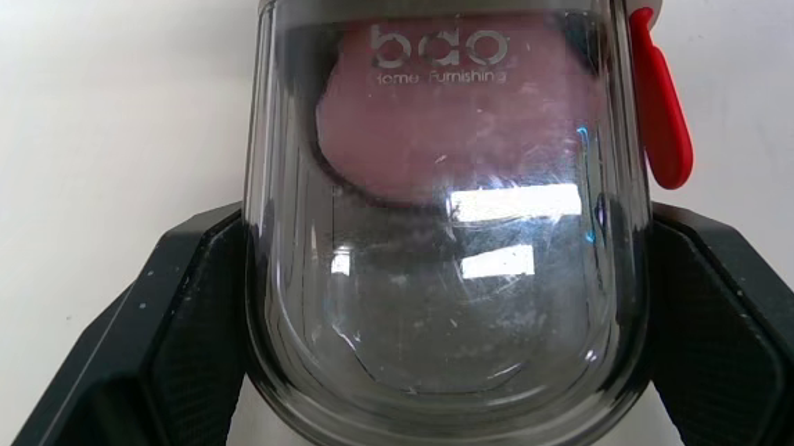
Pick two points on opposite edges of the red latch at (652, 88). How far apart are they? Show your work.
Real span ≈ 3.2 cm
Endpoints: (632, 14), (679, 187)
Apparent span = sqrt((679 - 632)^2 + (187 - 14)^2) = 179 px
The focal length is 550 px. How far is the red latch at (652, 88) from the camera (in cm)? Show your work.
Depth = focal length * real span / apparent span = 550 * 3.2 / 179 = 9.8 cm
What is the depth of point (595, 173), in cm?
8.2
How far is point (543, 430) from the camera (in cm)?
7.6
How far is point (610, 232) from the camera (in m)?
0.080
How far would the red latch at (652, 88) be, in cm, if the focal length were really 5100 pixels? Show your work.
Depth = focal length * real span / apparent span = 5100 * 3.2 / 179 = 91.2 cm
